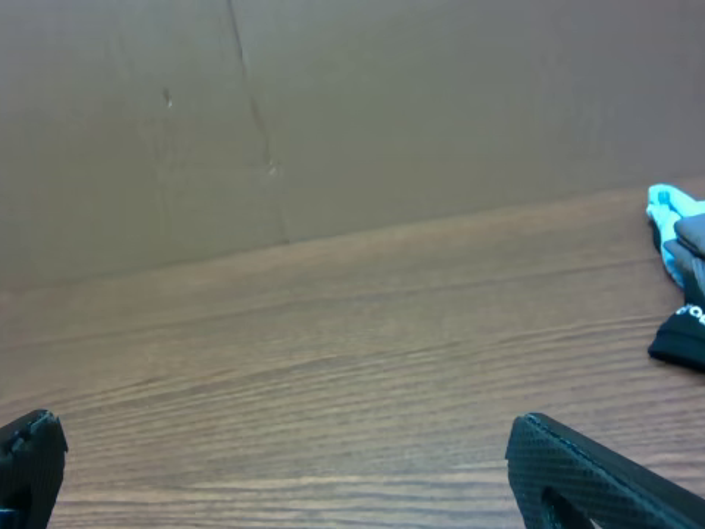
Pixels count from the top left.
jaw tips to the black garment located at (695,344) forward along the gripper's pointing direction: 0.181 metres.
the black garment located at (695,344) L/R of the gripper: Right.
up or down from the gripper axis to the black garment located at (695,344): Down.
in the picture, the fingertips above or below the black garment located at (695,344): Below.
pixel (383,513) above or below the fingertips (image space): Below.
